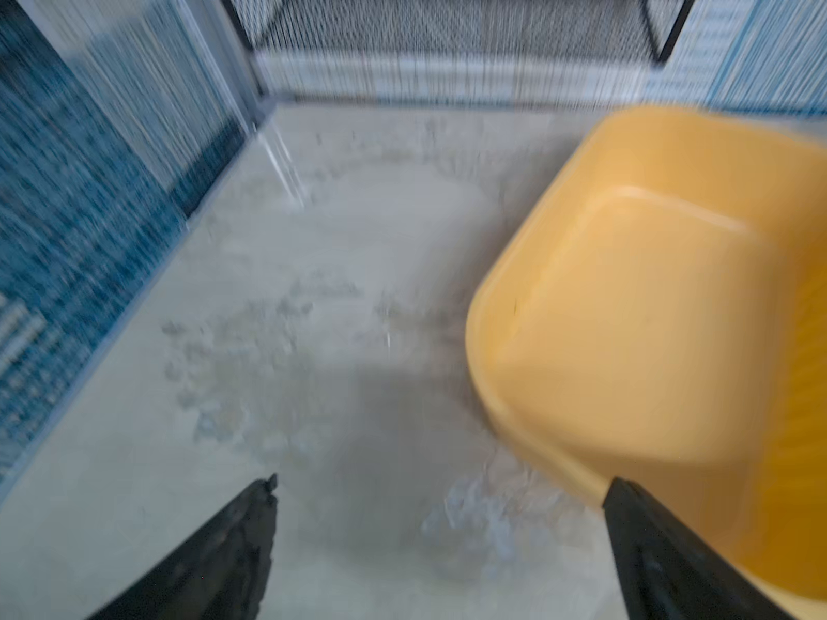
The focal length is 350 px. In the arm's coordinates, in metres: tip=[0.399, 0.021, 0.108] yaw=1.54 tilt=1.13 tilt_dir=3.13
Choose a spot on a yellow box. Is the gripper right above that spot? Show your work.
Yellow box: at (692, 321)
Where the gripper would land: (456, 535)
Gap right in the picture ~ 0.149 m
Gap up in the picture ~ 0.105 m
Picture right, in the arm's axes = (cos(yaw), sin(yaw)) = (cos(1.54), sin(1.54)) = (0.031, 1.000)
Picture up, in the arm's axes = (-sin(yaw), cos(yaw)) = (-1.000, 0.031)
Move = gap right * picture right + gap up * picture up = 0.149 * (0.031, 1.000) + 0.105 * (-1.000, 0.031) = (-0.100, 0.152) m
New position = tip + move = (0.399, 0.021) + (-0.100, 0.152) = (0.299, 0.173) m
Distance to move = sqrt((-0.100)**2 + 0.152**2) = 0.182 m
Lined up (within 0.02 m)? 0.182 >= 0.02, so no
